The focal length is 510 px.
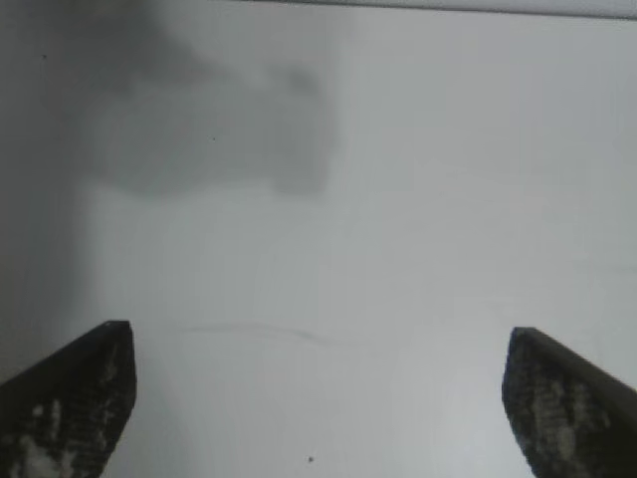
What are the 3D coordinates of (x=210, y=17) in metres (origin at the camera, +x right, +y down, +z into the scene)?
(-0.059, -0.112, 0.274)

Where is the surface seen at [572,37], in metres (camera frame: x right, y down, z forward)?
(0.139, -0.106, 0.286)

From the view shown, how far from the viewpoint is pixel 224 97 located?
27.2 centimetres

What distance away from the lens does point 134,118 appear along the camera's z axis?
0.274 metres

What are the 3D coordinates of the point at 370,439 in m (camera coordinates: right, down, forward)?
(0.026, 0.114, 0.276)

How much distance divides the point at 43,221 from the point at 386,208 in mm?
186

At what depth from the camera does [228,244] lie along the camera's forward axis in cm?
27.3

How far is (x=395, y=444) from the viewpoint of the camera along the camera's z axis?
10.84 inches

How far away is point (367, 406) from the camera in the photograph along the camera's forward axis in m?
0.275

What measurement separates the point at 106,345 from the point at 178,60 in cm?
20.6

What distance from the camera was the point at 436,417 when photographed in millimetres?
274

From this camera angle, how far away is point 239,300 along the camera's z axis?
274mm

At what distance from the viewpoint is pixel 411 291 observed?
27.9cm

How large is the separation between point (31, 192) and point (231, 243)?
11.1 centimetres

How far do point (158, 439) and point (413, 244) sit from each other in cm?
17.4

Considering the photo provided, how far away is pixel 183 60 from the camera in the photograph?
273 mm

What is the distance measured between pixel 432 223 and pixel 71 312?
7.96 inches

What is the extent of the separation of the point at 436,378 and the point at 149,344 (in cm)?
15.5
